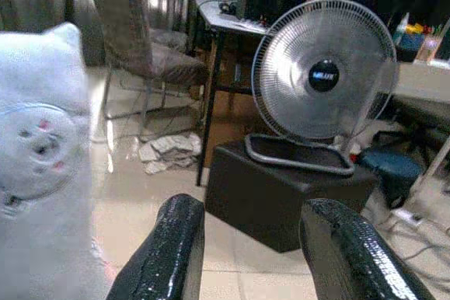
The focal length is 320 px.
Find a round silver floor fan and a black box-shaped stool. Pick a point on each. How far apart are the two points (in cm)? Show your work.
Round silver floor fan: pixel (324, 78), depth ≈ 91.9 cm
Black box-shaped stool: pixel (291, 191), depth ≈ 96.5 cm
Difference in the image plane ≈ 34.5 cm
Depth difference = 96.5 - 91.9 = 4.6 cm
Straight-line distance = sqrt(difference in the image plane^2 + depth difference^2) = sqrt(34.5^2 + 4.6^2) = 34.8 cm
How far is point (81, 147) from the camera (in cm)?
25.9
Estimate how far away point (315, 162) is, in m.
1.052
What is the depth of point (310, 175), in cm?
100.7
